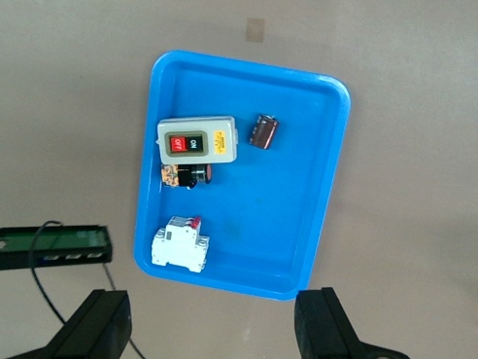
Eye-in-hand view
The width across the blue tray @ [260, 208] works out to 26 centimeters.
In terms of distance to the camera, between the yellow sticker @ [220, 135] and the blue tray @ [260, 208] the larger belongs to the blue tray.
